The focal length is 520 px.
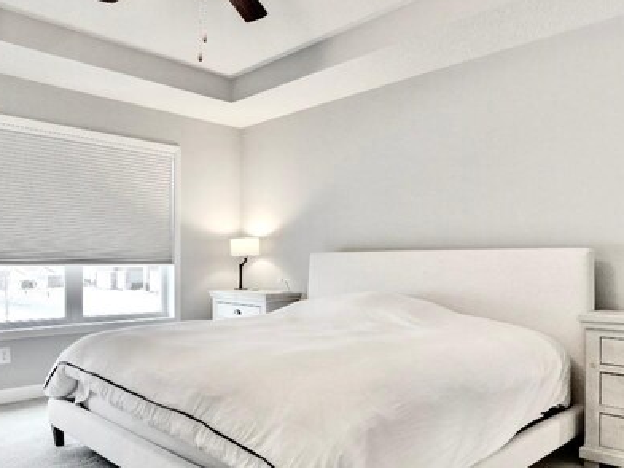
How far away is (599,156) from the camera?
10.4 ft

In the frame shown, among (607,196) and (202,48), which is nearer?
(607,196)

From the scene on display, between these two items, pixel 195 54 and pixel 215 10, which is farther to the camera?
pixel 195 54

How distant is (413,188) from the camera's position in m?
4.04

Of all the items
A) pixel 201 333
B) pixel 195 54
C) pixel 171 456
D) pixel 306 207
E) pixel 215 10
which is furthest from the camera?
pixel 306 207

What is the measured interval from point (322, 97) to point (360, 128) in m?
0.44

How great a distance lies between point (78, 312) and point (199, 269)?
3.94 ft

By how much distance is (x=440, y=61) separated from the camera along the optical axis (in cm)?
372

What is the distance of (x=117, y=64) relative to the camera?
3785 millimetres

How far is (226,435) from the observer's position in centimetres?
168

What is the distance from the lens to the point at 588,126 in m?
3.23

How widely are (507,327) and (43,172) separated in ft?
11.6

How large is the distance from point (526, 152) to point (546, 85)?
425mm

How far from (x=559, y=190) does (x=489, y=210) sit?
0.46 metres

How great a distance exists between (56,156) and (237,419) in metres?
3.26

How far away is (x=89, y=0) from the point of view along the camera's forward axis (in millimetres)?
3131

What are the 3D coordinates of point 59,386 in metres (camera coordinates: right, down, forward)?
(-1.37, 0.82, 2.70)

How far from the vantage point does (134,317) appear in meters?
4.64

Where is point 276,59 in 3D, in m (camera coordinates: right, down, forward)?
(-0.29, -1.38, 4.13)

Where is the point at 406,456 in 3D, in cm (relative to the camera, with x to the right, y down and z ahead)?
(28, 67, 157)

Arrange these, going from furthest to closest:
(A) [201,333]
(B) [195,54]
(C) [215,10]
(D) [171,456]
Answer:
1. (B) [195,54]
2. (C) [215,10]
3. (A) [201,333]
4. (D) [171,456]

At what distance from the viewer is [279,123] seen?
5063mm
